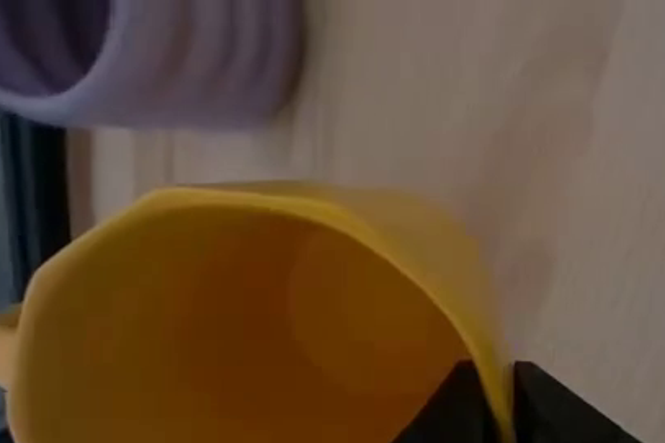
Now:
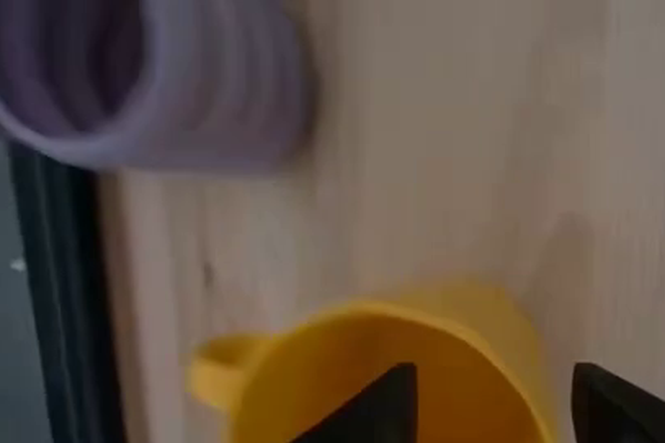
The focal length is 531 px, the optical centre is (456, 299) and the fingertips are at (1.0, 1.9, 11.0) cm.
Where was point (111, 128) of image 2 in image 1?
[83, 79]
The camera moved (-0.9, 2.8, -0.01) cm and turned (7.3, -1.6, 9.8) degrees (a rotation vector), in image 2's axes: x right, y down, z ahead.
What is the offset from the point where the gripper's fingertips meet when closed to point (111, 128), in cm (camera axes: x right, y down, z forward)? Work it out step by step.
Match in image 1: (83, 79)
Lens distortion: small
Corrected for the turn = (83, 79) rotated by (-7.3, 1.6, -9.8) degrees = (93, 218)
Disparity in y = 218 − 128 = 90 px
Pixels from centre = 218 − 299 = -81 px
Depth = (focal length × move down − pixels from centre × move ahead) ÷ disparity = (531 × 2.8 − (-81) × (-0.01)) ÷ 90 = (1486.8 − 0.81) ÷ 90 = 1485.99 ÷ 90 = 16.5 cm
Right of the camera = (x − centre x) × depth ÷ focal length = (111 − 456) × 16.5 ÷ 531 = -10.7 cm
Down from the camera = (y − centre y) × depth ÷ focal length = (128 − 299) × 16.5 ÷ 531 = -5.3 cm
Offset = (right, down, depth) − fingertips = (-10.7, -5.3, 16.5) − (1.0, 1.9, 11.0) = (-11.7, -7.2, 5.5) cm
Between the fingers? no
